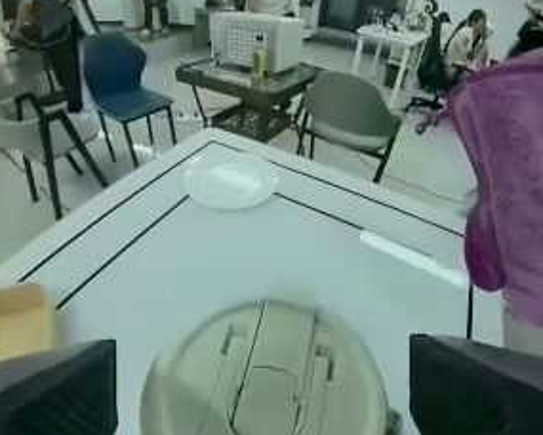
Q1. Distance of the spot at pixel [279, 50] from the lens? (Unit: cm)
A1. 141.1 centimeters.

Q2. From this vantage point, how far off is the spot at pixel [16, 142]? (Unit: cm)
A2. 103.2 centimeters.

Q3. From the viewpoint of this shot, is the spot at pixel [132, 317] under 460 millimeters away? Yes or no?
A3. Yes.

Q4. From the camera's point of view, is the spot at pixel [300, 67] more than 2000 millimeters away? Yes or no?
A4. No.

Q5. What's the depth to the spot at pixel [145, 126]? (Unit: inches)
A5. 89.8 inches.

